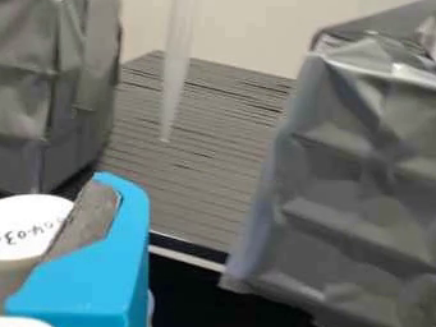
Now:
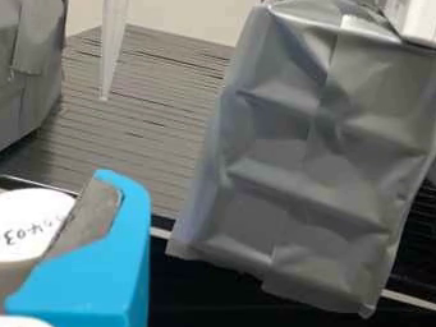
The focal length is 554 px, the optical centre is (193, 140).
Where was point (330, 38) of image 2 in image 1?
[382, 86]
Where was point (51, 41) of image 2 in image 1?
[106, 79]
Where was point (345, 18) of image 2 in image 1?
[397, 67]
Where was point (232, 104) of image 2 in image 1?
[286, 145]
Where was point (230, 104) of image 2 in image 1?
[284, 145]
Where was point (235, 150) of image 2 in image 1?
[289, 189]
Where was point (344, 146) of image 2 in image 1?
[396, 188]
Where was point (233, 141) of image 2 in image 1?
[286, 181]
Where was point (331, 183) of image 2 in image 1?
[383, 223]
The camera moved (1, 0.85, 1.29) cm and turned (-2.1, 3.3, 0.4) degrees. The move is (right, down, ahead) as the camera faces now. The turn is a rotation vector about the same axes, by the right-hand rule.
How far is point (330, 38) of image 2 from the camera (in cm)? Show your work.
Same point in image 1: (382, 86)
Lens distortion: small
With the camera's turn undone = (382, 86) rotated by (2.1, -3.3, -0.4) degrees = (347, 65)
Parallax in y = 65 - 38 = 27 px
Pixels from centre = 65 - 140 = -75 px
Depth = (focal length * move down - pixels from centre * move ahead) / parallax = (554 * 0.85 - (-75) * 1.29) / 27 = (470.9 - (-96.75)) / 27 = 567.65 / 27 = 21.0 cm
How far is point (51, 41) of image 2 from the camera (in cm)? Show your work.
Same point in image 1: (106, 79)
Lens distortion: small
With the camera's turn undone = (106, 79) rotated by (2.1, -3.3, -0.4) degrees = (72, 58)
Parallax in x = 72 - 51 = 21 px
Pixels from centre = 72 - 193 = -121 px
Depth = (focal length * move right - pixels from centre * move ahead) / parallax = (554 * 1 - (-121) * 1.29) / 21 = (554 - (-156.09)) / 21 = 710.09 / 21 = 33.8 cm
